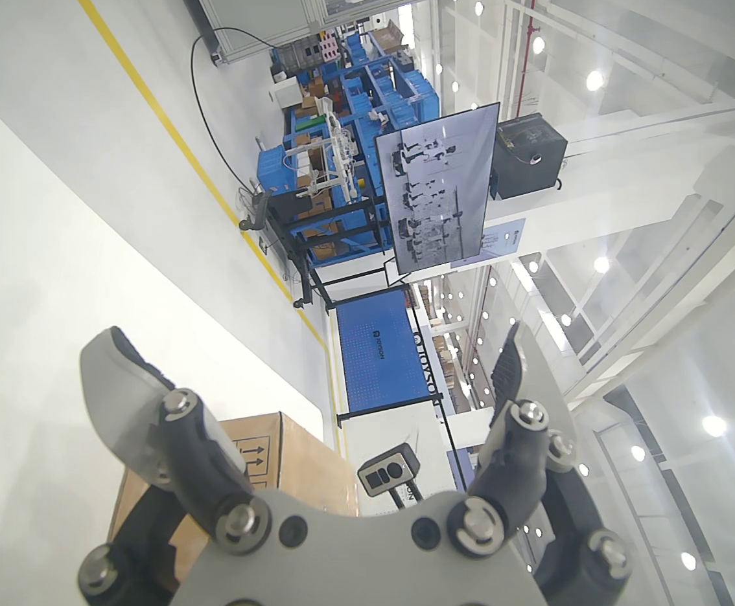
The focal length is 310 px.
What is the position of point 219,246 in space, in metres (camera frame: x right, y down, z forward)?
(-0.867, -0.328, 1.797)

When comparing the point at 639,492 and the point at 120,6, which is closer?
the point at 120,6

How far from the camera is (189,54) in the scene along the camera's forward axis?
1.96 m

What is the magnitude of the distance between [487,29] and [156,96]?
203.66 inches

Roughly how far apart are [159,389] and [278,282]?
263.1 cm

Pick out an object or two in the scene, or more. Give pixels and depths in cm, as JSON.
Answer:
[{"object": "box", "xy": [288, 460], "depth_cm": 26.6}]

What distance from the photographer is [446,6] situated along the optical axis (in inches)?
199.09

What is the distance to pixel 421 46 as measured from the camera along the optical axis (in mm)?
5489

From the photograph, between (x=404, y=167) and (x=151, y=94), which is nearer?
(x=151, y=94)

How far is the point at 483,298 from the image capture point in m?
6.15

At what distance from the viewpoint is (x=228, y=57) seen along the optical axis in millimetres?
2428

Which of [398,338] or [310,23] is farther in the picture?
[398,338]

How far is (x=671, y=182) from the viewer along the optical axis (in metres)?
3.28

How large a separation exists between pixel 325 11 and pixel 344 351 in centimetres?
310.7

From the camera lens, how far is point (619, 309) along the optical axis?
4.60 meters

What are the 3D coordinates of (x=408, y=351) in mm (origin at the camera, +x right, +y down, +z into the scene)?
(466, 548, 3521)

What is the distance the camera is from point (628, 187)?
10.773 feet

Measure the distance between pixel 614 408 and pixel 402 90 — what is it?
5.89 metres
